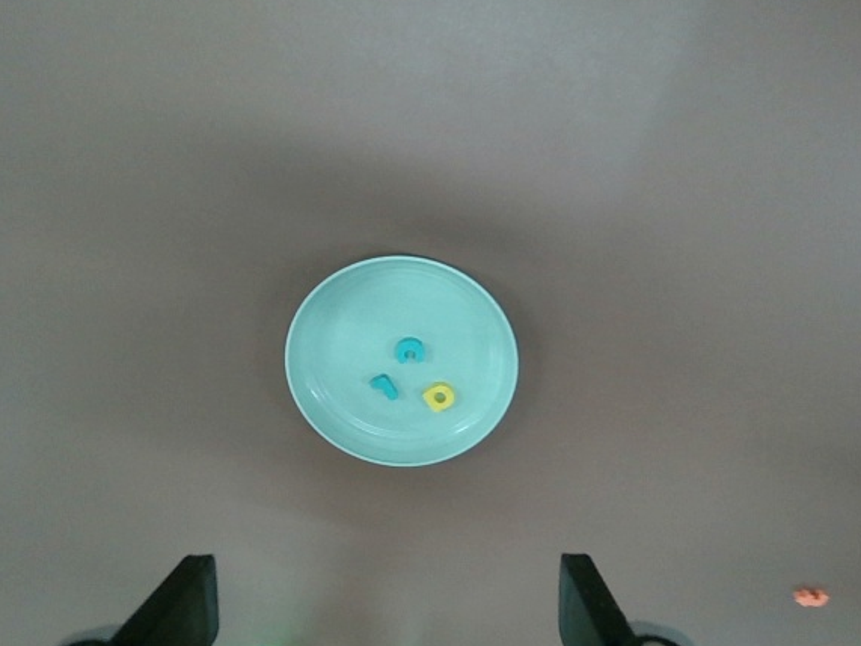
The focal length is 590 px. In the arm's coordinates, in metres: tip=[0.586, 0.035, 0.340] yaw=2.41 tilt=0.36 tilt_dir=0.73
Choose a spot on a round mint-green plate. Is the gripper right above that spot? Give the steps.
Round mint-green plate: at (380, 302)
Where the gripper would land: (429, 239)
Offset right in the image ≈ -0.043 m
Offset up in the image ≈ -0.053 m
Image right, in the arm's axes = (cos(yaw), sin(yaw)) = (cos(2.41), sin(2.41)) = (-0.744, 0.668)
Image up, in the arm's axes = (-sin(yaw), cos(yaw)) = (-0.668, -0.744)
Move = offset right × image right + offset up × image up = -0.043 × (-0.744, 0.668) + (-0.053) × (-0.668, -0.744) = (0.067, 0.011) m
New position = tip + move = (0.586, 0.035) + (0.067, 0.011) = (0.653, 0.046) m
Distance to move = √(0.067² + 0.011²) = 0.068 m
Lined up (within 0.02 m)? 0.068 ≥ 0.02, so no
